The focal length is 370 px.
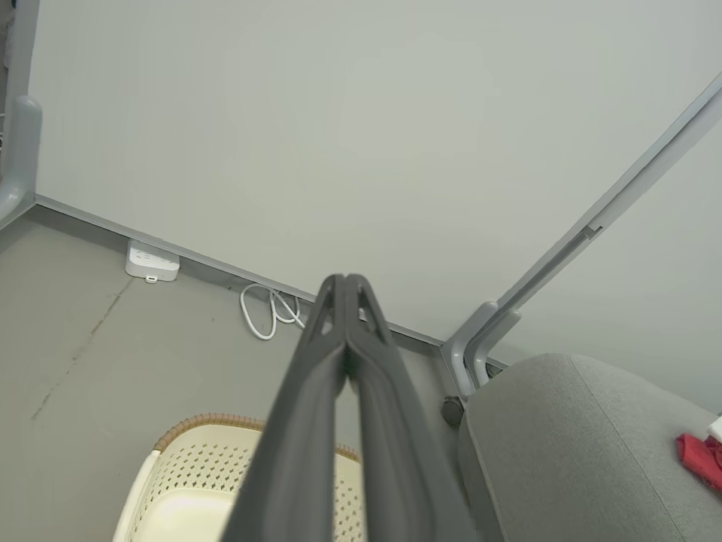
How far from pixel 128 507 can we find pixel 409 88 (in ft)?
1.999

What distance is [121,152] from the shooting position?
580 mm

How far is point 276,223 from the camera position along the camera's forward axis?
68.7 centimetres

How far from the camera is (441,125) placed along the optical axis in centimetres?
60.5

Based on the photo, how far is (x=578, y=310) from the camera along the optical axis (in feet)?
3.013

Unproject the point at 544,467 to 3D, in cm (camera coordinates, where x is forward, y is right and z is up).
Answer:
(53.3, 26.3, -28.1)

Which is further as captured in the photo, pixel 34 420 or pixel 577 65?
pixel 577 65

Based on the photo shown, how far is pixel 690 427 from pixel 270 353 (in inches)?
27.90

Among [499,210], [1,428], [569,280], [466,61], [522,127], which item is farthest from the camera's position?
[569,280]

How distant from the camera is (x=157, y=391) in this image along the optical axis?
0.558m

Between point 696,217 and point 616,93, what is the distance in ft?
1.271

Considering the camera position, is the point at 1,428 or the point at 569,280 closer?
the point at 1,428

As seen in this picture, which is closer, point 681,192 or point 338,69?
point 338,69

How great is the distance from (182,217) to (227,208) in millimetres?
86

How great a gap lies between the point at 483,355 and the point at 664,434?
46.7 centimetres

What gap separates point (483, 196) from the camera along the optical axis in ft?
2.279

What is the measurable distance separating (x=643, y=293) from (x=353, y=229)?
0.742 m

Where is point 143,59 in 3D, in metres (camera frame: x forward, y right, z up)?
(0.505, -0.313, 0.305)

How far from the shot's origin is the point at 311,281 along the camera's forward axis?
0.774 metres

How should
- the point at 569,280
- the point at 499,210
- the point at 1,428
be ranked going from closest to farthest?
the point at 1,428
the point at 499,210
the point at 569,280

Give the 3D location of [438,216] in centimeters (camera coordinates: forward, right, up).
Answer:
(71.0, 14.9, 10.5)

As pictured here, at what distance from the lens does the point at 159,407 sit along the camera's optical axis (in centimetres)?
54.3

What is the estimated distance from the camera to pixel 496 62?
555 mm
